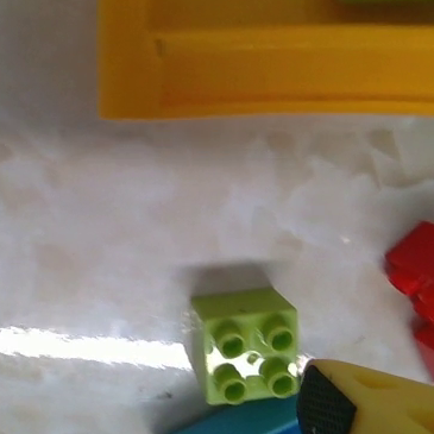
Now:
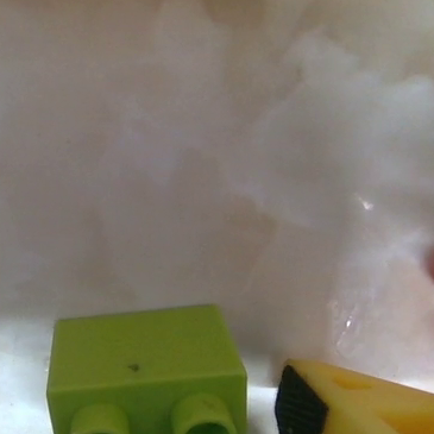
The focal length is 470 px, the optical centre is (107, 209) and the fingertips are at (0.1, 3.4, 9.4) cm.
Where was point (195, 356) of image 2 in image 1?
[271, 305]
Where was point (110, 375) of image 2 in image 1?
[232, 313]
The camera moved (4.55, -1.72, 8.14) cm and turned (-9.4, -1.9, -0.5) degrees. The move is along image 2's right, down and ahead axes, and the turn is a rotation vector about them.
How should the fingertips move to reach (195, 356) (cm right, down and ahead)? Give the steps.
Match in image 1: (271, 305)
Lens distortion: small
With the camera's turn undone = (271, 305) rotated by (9.4, 1.9, 0.5) degrees = (285, 229)
Shift in y = 229 - 356 = -127 px
Pixels from centre = 229 - 209 = 20 px
Depth = (focal length * move down - pixels from centre * move ahead) / shift = (470 * (-1.72) - 20 * 8.14) / (-127) = (-808.4 - 162.8) / (-127) = -971.2 / (-127) = 7.6 cm
Right of the camera = (x - centre x) * depth / focal length = (195 - 107) * 7.6 / 470 = 1.4 cm
Down from the camera = (y - centre y) * depth / focal length = (356 - 209) * 7.6 / 470 = 2.4 cm
From the fingertips = (right, down, depth) - fingertips = (1.4, 2.4, 7.6) - (0.1, 3.4, 9.4) = (1.3, -1.0, -1.8) cm
Would closing now pinch that exact spot? maybe
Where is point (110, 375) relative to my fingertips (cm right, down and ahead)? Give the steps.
Match in image 1: (232, 313)
Lens distortion: small
With the camera's turn undone = (232, 313) rotated by (9.4, 1.9, 0.5) degrees = (245, 236)
Shift in y = 236 - 375 = -139 px
Pixels from centre = 236 - 209 = 27 px
Depth = (focal length * move down - pixels from centre * move ahead) / shift = (470 * (-1.72) - 27 * 8.14) / (-139) = (-808.4 - 219.78) / (-139) = -1028.18 / (-139) = 7.4 cm
Right of the camera = (x - centre x) * depth / focal length = (110 - 107) * 7.4 / 470 = 0.0 cm
Down from the camera = (y - centre y) * depth / focal length = (375 - 209) * 7.4 / 470 = 2.6 cm
From the fingertips = (right, down, depth) - fingertips = (0.0, 2.6, 7.4) - (0.1, 3.4, 9.4) = (-0.1, -0.8, -2.0) cm
Would closing now pinch that exact spot? maybe
